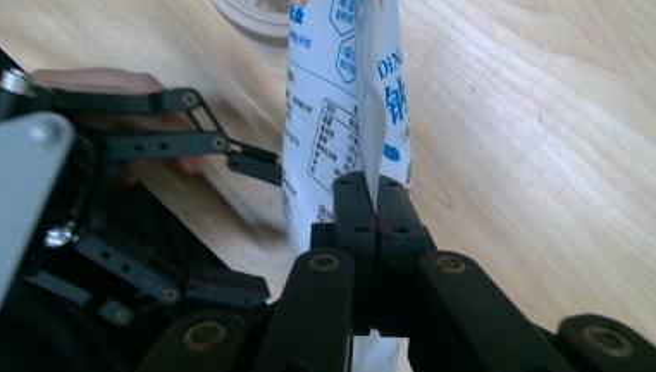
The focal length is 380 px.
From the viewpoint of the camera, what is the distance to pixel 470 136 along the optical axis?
0.241 meters

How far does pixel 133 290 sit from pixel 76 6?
193 mm

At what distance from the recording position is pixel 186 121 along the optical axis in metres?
0.177

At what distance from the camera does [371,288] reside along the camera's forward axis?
8.2cm

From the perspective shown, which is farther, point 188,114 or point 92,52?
point 92,52

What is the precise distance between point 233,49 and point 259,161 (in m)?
0.103

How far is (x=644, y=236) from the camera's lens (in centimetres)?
24.2

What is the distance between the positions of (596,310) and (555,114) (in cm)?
13.5

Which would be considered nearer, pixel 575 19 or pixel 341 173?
pixel 341 173

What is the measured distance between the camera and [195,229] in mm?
251

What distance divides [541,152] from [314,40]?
19.4cm

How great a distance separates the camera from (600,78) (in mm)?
236

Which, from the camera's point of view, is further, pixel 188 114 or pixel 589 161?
pixel 589 161

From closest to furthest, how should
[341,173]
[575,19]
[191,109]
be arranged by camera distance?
1. [341,173]
2. [191,109]
3. [575,19]

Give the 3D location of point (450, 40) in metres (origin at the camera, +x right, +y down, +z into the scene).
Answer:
(0.078, -0.092, 0.237)

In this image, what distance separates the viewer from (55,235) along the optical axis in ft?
0.489

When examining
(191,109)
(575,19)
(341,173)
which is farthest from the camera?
(575,19)

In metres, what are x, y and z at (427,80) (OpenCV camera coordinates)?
(0.064, -0.068, 0.239)

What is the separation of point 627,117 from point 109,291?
0.312 m

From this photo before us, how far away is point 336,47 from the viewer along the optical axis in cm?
10.9

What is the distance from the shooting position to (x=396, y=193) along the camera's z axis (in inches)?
3.90

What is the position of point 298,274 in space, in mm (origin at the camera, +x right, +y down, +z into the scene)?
(-5, 16, 69)
